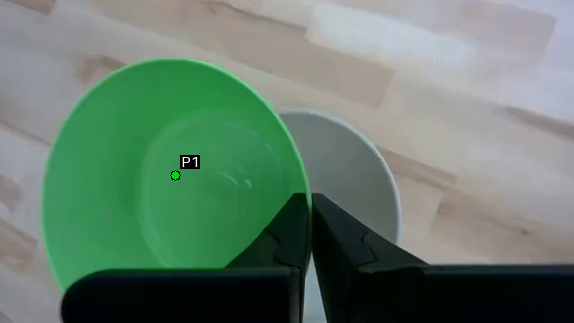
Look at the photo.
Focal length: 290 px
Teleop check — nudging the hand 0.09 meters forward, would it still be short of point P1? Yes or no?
no
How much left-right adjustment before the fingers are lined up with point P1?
0.067 meters to the left
